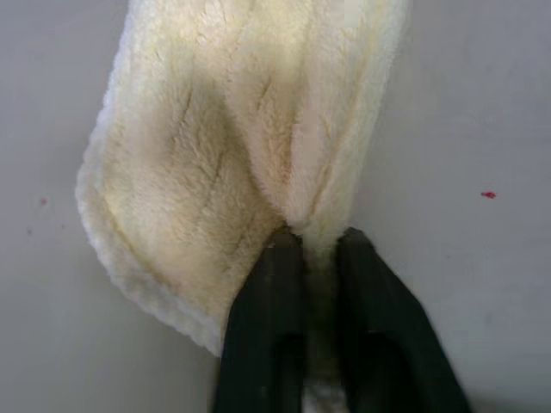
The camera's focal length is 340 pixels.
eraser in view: no
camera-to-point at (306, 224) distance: 84 millimetres
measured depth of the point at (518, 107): 101 millimetres
